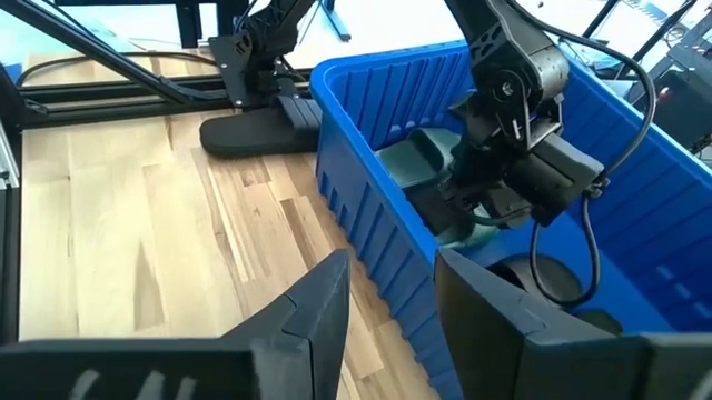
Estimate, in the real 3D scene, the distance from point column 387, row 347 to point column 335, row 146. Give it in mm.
267
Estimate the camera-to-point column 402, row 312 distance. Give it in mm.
453
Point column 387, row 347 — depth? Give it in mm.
465
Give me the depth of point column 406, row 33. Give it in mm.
2692
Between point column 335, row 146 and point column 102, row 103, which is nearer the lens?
point column 335, row 146
